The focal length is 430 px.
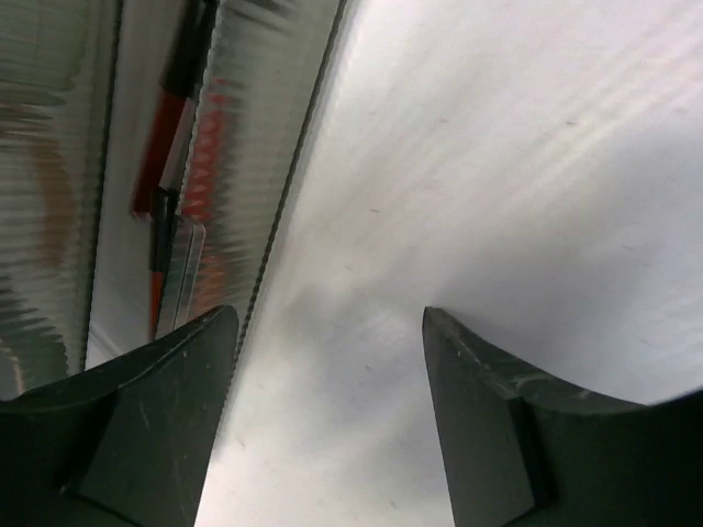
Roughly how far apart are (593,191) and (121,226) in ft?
0.489

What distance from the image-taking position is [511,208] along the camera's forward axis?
13.1 centimetres

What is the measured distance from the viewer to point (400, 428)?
6.60 inches

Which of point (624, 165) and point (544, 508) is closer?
point (544, 508)

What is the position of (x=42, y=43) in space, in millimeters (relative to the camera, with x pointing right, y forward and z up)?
(-80, 114, 60)

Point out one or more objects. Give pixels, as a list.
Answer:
- red-and-black tubes (165, 165)

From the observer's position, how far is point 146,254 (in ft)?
0.476

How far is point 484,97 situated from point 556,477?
108 millimetres

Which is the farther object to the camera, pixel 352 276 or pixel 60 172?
pixel 352 276

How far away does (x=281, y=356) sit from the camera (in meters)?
0.198

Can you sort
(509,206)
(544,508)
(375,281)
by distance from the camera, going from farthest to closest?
(375,281) > (509,206) > (544,508)

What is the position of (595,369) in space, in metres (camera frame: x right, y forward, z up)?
(0.074, 0.125, -0.030)

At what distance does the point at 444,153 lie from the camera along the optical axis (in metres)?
0.139

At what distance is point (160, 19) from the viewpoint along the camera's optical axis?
0.124 meters

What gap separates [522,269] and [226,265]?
0.107 metres

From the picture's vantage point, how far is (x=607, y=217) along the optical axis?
0.117 meters

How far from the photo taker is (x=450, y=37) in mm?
132

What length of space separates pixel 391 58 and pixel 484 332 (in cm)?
9.6
